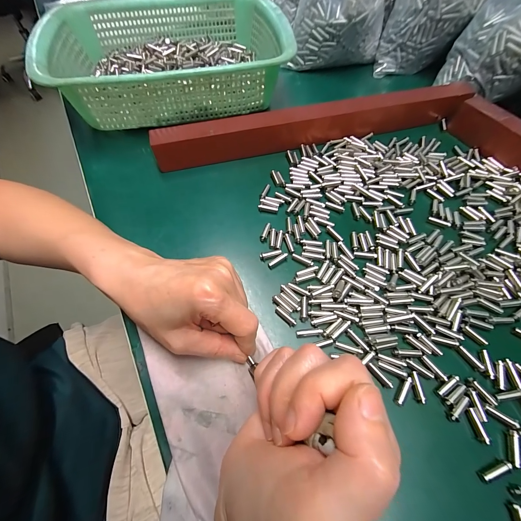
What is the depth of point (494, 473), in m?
0.16
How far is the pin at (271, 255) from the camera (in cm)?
24.0
